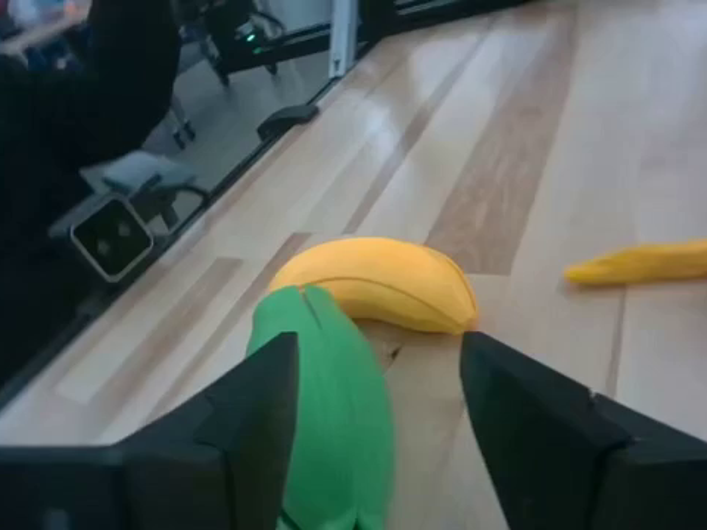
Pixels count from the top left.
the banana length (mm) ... 82
